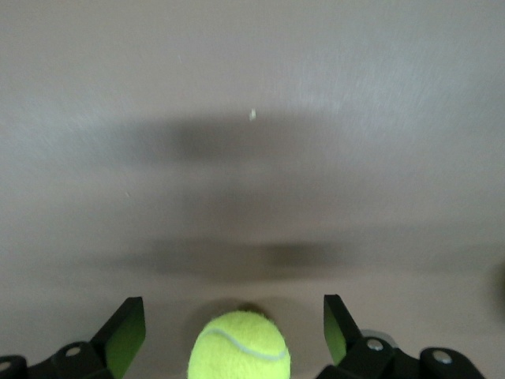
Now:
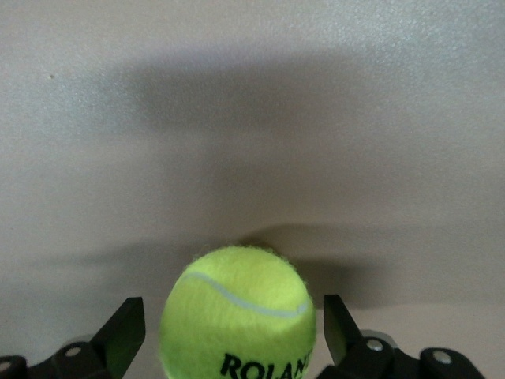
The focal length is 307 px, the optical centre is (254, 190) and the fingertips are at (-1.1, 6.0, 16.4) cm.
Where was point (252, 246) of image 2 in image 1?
[251, 312]
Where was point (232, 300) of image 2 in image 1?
[240, 348]
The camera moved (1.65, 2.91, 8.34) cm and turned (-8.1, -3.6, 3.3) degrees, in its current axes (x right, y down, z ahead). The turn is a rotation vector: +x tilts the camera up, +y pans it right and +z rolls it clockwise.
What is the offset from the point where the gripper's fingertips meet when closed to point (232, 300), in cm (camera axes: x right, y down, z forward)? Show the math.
In image 1: (240, 348)
Lens distortion: small
Without the rotation = (240, 348) rotated by (8.1, 3.6, -3.3) degrees = (267, 296)
Disparity in x = 267 - 232 = 35 px
Pixels from centre = 267 - 254 = 13 px
Depth = (focal length * move right - pixels from centre * move ahead) / disparity = (307 * 1.65 - 13 * 8.34) / 35 = (506.55 - 108.42) / 35 = 398.13 / 35 = 11.4 cm
Right of the camera = (x - centre x) * depth / focal length = (232 - 254) * 11.4 / 307 = -0.8 cm
Down from the camera = (y - centre y) * depth / focal length = (300 - 190) * 11.4 / 307 = 4.1 cm
Offset = (right, down, depth) - fingertips = (-0.8, 4.1, 11.4) - (-1.1, 6.0, 16.4) = (0.3, -1.9, -5.0) cm
Would the fingertips close on that exact spot? no
